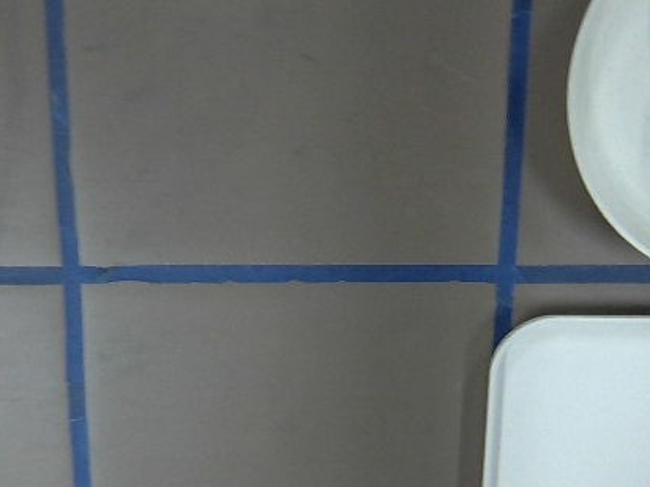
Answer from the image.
In camera coordinates, the spot at pixel (2, 271) has a depth of 0.40 meters.
From the lens, the spot at pixel (486, 295) is about 0.41 meters away.
In camera coordinates, the spot at pixel (573, 156) has a depth of 0.40 meters.
The segment joining the spot at pixel (2, 271) and the spot at pixel (573, 156) has a length of 0.32 meters.
The Euclidean distance from the spot at pixel (486, 295) to the spot at pixel (425, 150) measures 0.09 meters.
